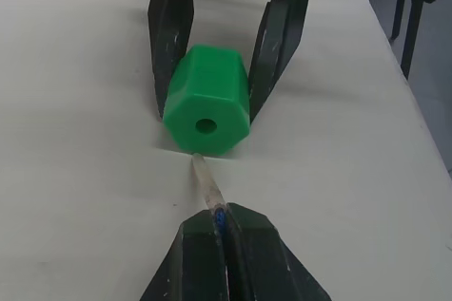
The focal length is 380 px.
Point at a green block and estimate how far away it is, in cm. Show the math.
Pixel: (206, 114)
Edges: (202, 153), (215, 47)
Span in pixels = √((215 - 202)² + (153 - 47)²) = 107 px
Actual span ≈ 4.0 cm
Depth = focal length · actual span / span in pixels = 380 · 4.0 / 107 = 14.2 cm
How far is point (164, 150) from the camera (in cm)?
14.4
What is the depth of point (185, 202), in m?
0.130
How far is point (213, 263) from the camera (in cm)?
6.8
